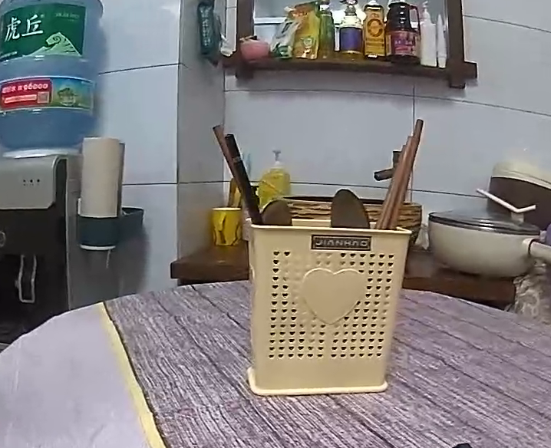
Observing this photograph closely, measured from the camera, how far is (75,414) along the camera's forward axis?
1.133ft

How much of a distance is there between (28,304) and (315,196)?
2.945 feet

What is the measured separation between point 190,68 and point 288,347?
952 millimetres

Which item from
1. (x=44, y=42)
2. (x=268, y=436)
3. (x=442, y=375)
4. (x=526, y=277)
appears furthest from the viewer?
(x=526, y=277)

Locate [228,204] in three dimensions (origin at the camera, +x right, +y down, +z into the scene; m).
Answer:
(-0.144, -0.062, 1.453)

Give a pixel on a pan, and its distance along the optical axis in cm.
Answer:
(485, 243), 95.6 cm

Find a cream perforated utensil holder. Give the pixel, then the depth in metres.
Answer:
(328, 308), 0.404 metres

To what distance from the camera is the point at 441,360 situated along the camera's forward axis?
509 mm

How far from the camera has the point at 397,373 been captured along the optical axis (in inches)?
18.37

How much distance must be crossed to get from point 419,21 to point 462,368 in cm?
114.5

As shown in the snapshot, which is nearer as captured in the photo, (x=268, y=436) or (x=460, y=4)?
(x=268, y=436)

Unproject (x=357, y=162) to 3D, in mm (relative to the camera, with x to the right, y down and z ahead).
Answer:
(252, -196, 1442)

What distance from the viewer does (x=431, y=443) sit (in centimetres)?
32.7

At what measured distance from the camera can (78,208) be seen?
36.52 inches

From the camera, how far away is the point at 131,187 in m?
1.137

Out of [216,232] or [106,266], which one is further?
[216,232]

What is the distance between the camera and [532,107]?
4.396ft

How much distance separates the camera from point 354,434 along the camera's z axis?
0.341 meters

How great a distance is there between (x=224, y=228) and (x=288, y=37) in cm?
61.5
